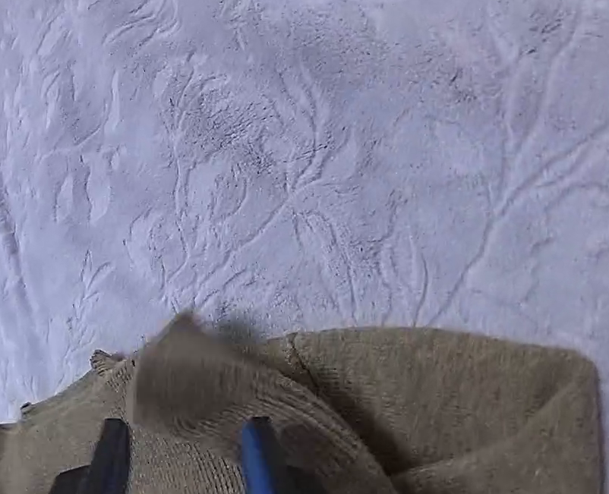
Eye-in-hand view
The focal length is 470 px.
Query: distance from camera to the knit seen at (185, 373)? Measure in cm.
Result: The depth is 14.4 centimetres.
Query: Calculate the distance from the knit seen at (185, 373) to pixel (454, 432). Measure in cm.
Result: ~8.6 centimetres
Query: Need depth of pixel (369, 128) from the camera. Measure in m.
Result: Close to 0.138 metres.
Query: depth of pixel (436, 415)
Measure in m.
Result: About 0.117 metres from the camera.
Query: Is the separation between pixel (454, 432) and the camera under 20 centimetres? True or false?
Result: True.
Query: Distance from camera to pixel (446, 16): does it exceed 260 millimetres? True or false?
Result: False.
